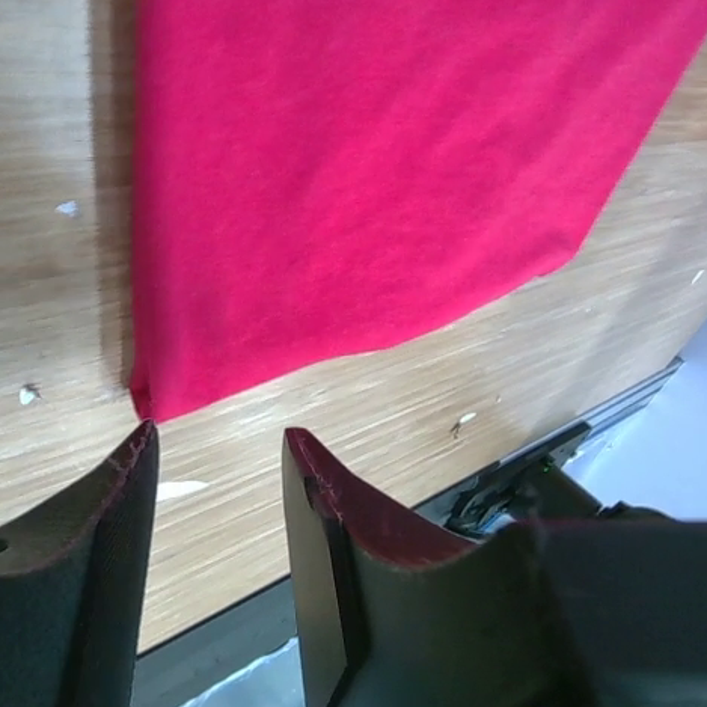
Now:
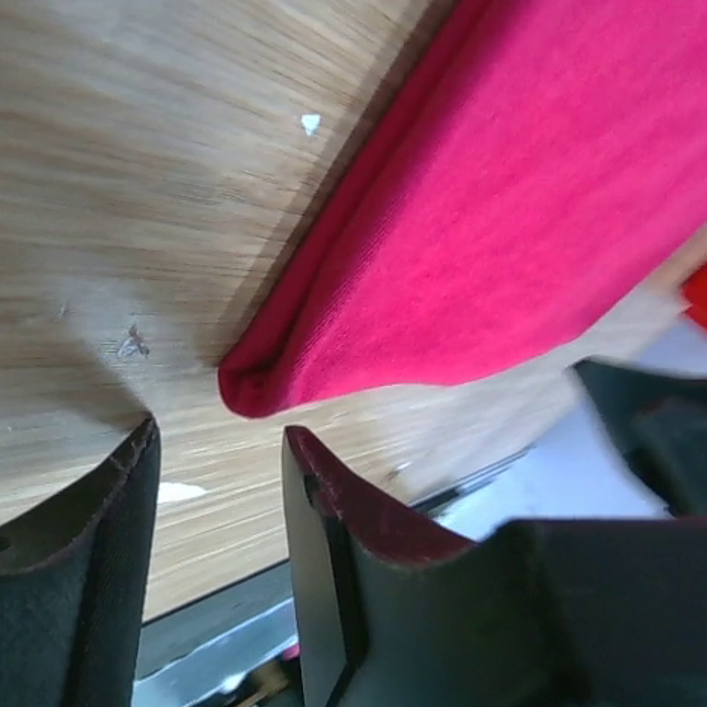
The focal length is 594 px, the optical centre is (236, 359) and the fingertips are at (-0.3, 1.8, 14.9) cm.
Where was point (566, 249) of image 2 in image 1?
[445, 199]
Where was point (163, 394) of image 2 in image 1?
[90, 419]
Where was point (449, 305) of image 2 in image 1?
[324, 286]
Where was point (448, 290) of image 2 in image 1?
[312, 275]
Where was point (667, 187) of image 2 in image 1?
[545, 107]
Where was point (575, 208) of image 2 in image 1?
[424, 165]
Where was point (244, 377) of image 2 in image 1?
[144, 394]
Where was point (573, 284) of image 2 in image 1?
[487, 223]
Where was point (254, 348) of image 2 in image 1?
[141, 370]
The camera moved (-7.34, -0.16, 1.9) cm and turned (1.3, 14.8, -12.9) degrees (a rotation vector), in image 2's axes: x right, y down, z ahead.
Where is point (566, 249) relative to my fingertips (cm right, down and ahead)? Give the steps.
In image 1: (445, 199)
Lens distortion: small
With the camera's turn undone = (445, 199) rotated by (-1.3, -14.8, 12.9) degrees = (311, 253)
Parallax in x = 311 − 566 = -255 px
Pixels from centre = 311 − 236 = 75 px
Depth = (focal length × move right − pixels from centre × move ahead) / parallax = (594 × (-7.34) − 75 × 1.9) / (-255) = (-4359.96 − 142.5) / (-255) = -4502.46 / (-255) = 17.7 cm
Right of the camera = (x − centre x) × depth / focal length = (566 − 236) × 17.7 / 594 = 9.8 cm
Down from the camera = (y − centre y) × depth / focal length = (249 − 359) × 17.7 / 594 = -3.3 cm
Offset = (right, down, depth) − fingertips = (9.8, -3.3, 17.7) − (-0.3, 1.8, 14.9) = (10.1, -5.1, 2.8) cm
Would the fingertips close on that exact spot? no
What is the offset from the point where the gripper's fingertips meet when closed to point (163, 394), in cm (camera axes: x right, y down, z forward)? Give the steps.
In image 1: (90, 419)
Lens distortion: small
With the camera's turn undone = (90, 419) rotated by (-1.3, -14.8, 12.9) degrees = (-100, 383)
Parallax in x = -100 − 163 = -263 px
Pixels from centre = -100 − 236 = -336 px
Depth = (focal length × move right − pixels from centre × move ahead) / parallax = (594 × (-7.34) − (-336) × 1.9) / (-263) = (-4359.96 − (-638.4)) / (-263) = -3721.56 / (-263) = 14.2 cm
Right of the camera = (x − centre x) × depth / focal length = (163 − 236) × 14.2 / 594 = -1.7 cm
Down from the camera = (y − centre y) × depth / focal length = (394 − 359) × 14.2 / 594 = 0.8 cm
Offset = (right, down, depth) − fingertips = (-1.7, 0.8, 14.2) − (-0.3, 1.8, 14.9) = (-1.4, -1.0, -0.7) cm
Would the fingertips close on that exact spot? maybe
